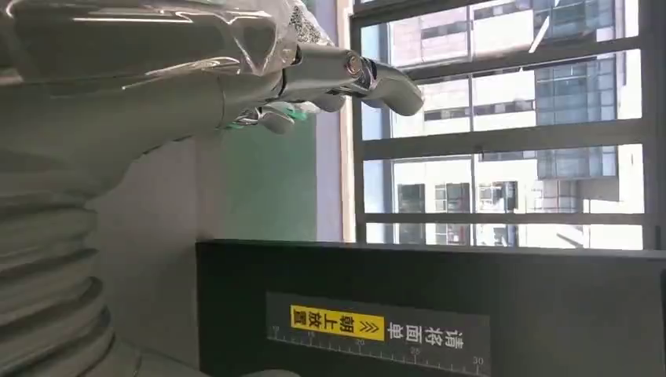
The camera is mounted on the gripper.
Estimate how far the surface at (427,352) lies from the surface at (451,215) in the physical scene. Measure in m.
1.66 m.
Estimate how far the surface at (572,146) lies from the surface at (576,202) in the physical scene. Measure in m.
0.26 m.
Estimate how far the surface at (462,342) lies from the surface at (483,167) in the physical scene. Measure in m.
1.67 m.
